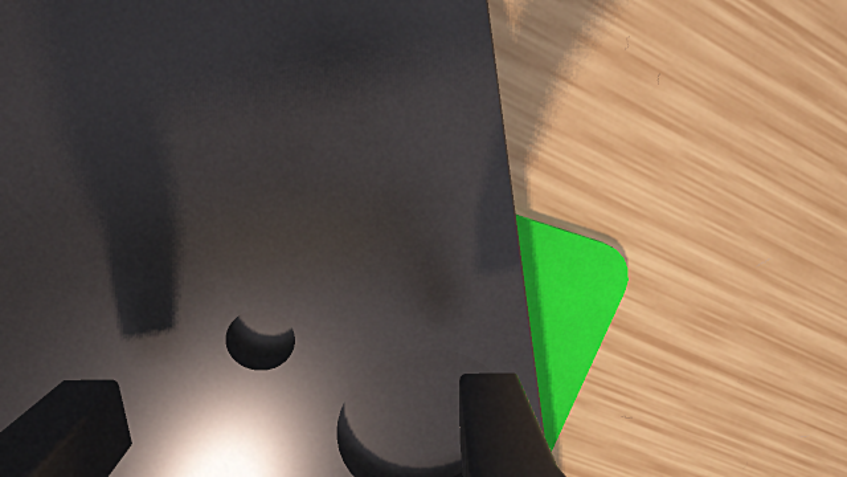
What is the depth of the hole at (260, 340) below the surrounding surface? 0.006 m
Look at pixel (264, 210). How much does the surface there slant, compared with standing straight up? 90°
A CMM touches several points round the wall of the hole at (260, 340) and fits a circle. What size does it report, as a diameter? 0.014 m
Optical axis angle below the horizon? 71°
